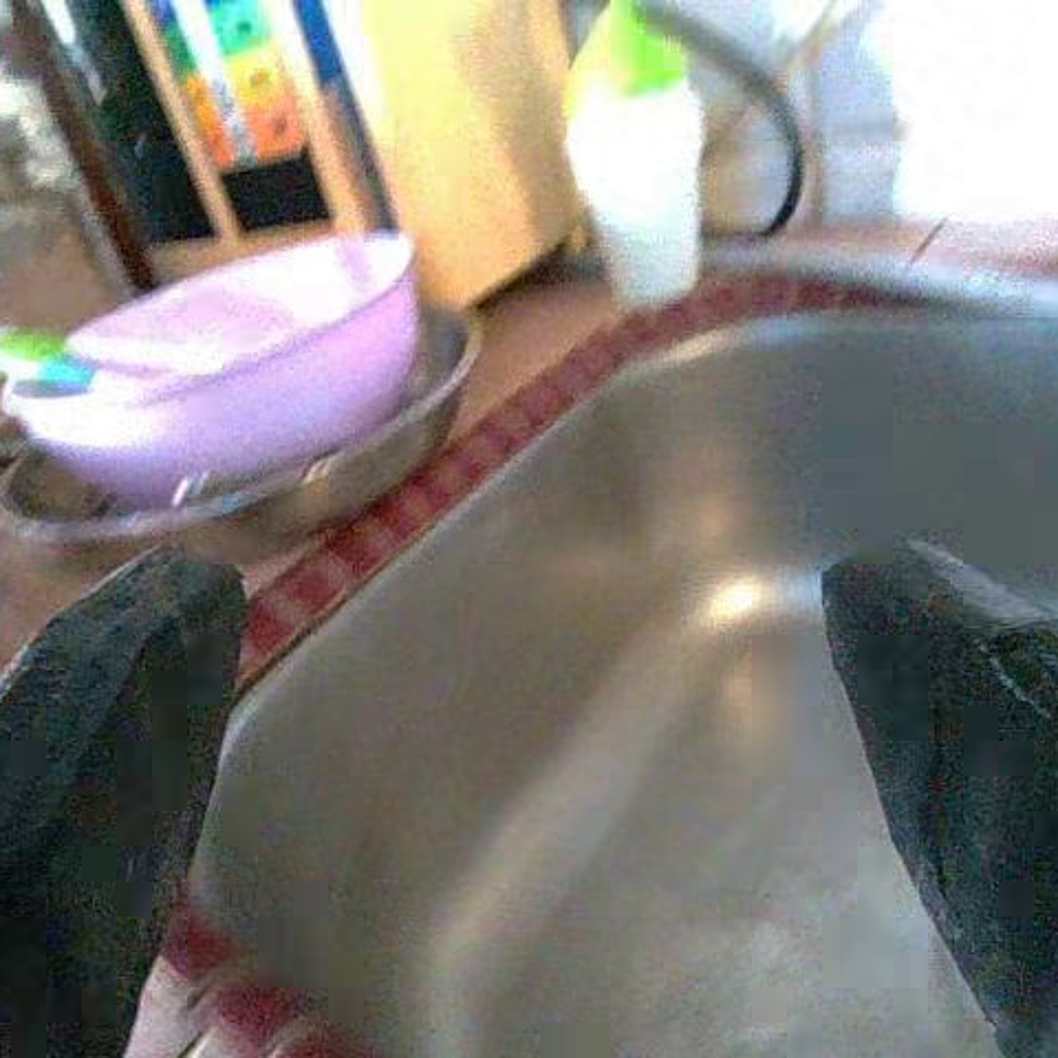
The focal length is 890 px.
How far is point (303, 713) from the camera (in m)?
0.253
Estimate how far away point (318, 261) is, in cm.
34.7
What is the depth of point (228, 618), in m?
0.091
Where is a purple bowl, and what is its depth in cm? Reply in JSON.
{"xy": [296, 406], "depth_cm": 25.8}
